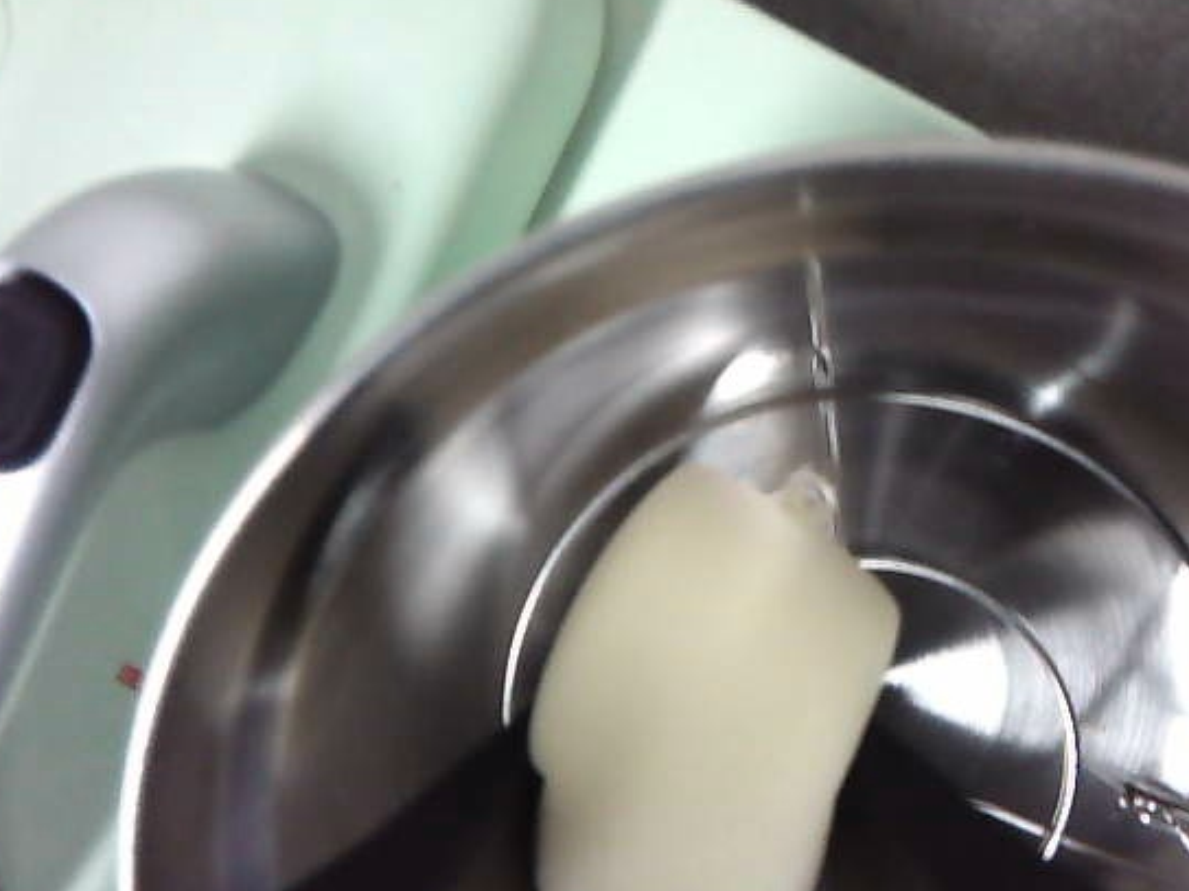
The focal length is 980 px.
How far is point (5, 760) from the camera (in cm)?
14.4
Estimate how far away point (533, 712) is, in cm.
10.0
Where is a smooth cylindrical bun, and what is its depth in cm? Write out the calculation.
Location: (699, 765)
Edges: (539, 686), (840, 788)
Size in the image = √((840 - 539)² + (788 - 686)²) = 318 px
Real size ≈ 3.1 cm
Depth = focal length × real size / size in the image = 980 × 3.1 / 318 = 9.6 cm
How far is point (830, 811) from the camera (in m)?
0.094
